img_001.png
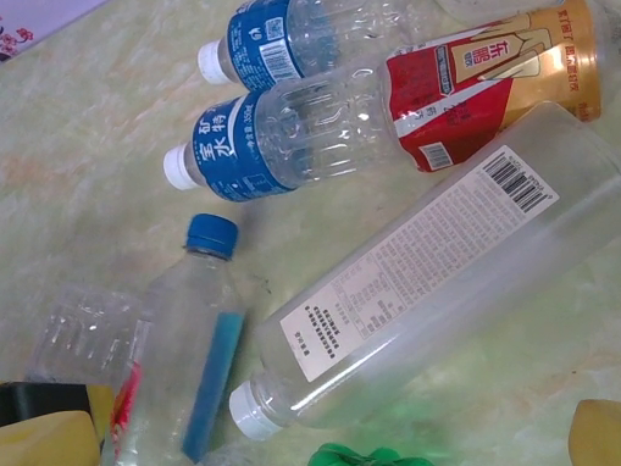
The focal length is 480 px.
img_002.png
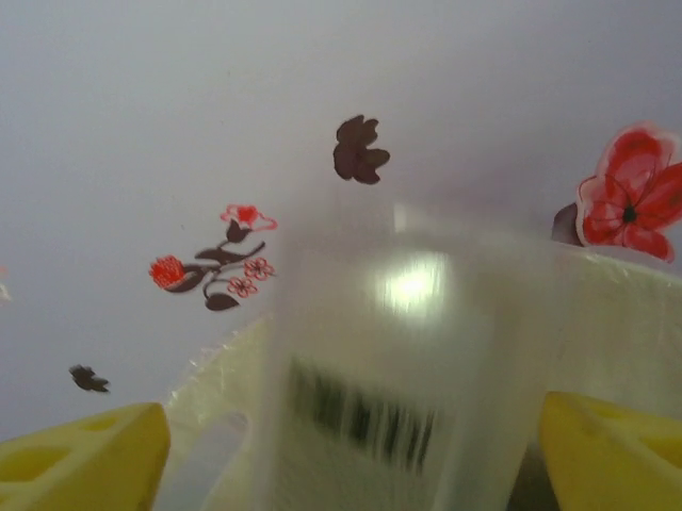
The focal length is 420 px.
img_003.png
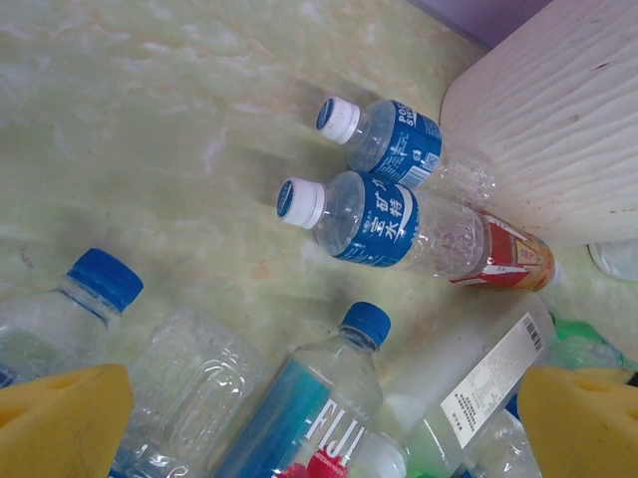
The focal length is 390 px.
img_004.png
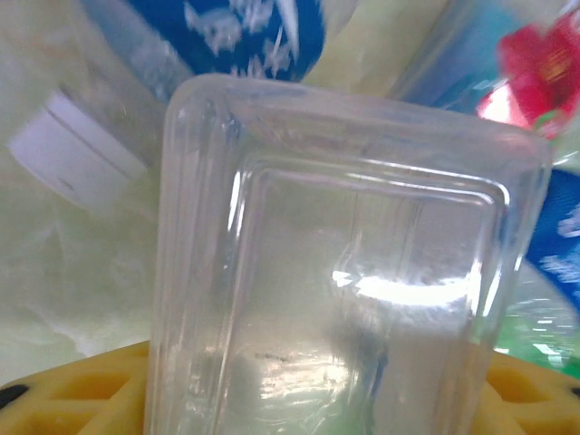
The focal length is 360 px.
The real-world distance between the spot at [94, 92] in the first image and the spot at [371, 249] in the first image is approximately 0.414 meters.
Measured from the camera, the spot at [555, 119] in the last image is 0.120 meters away.
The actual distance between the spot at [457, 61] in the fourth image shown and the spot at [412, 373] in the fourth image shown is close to 0.105 meters.
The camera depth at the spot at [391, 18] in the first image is 0.258 meters.
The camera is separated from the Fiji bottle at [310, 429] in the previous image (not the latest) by 0.205 meters.
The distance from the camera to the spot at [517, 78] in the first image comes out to 0.205 meters.
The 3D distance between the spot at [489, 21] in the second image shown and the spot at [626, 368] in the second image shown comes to 0.166 meters.
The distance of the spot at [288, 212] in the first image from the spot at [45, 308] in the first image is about 0.254 meters.
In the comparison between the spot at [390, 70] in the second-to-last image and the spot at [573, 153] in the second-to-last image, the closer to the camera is the spot at [573, 153] in the second-to-last image.
